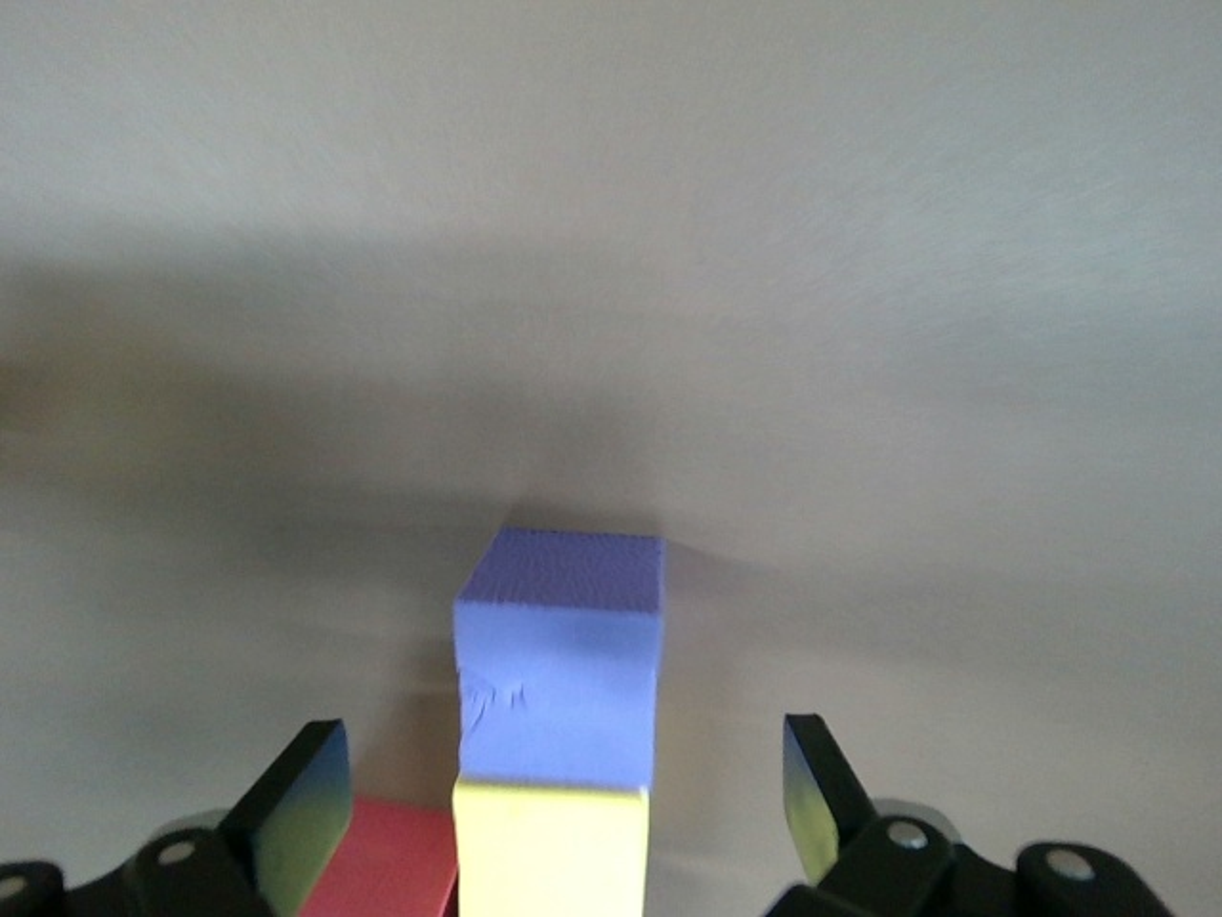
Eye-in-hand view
On a centred gripper, which side is a bumper pad against the pink block @ 392,868 least needed, right or left? Right.
Cutting away the image from the bottom up, is the yellow block @ 545,851 gone before the blue block @ 558,612? Yes.
When handing tools across in bottom-to-top image order, which of the blue block @ 558,612 or the pink block @ 392,868 passes over first? The pink block.
